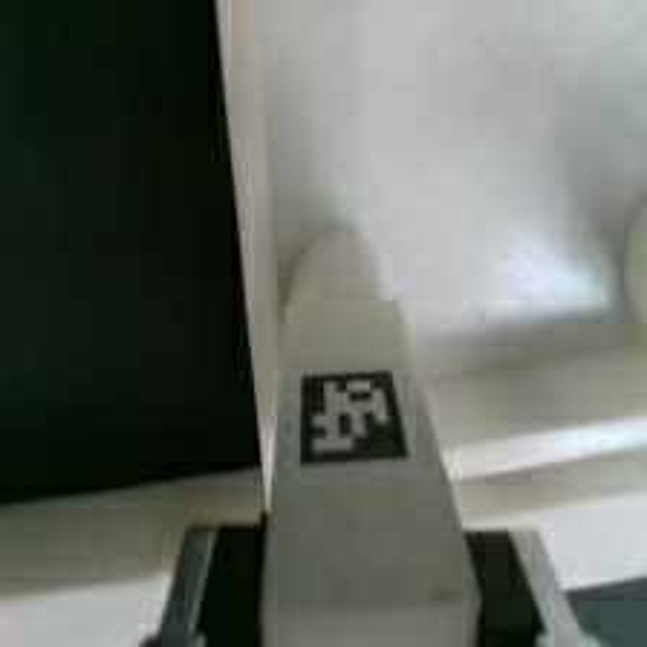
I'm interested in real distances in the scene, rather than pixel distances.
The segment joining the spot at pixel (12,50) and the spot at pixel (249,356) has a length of 87 millimetres.
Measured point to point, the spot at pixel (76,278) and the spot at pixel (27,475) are 50 millimetres apart.
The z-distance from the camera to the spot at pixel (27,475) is 166 millimetres.
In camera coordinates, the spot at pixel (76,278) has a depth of 151 millimetres.
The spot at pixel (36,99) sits 138 millimetres from the camera.
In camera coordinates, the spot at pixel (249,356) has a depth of 159 millimetres.
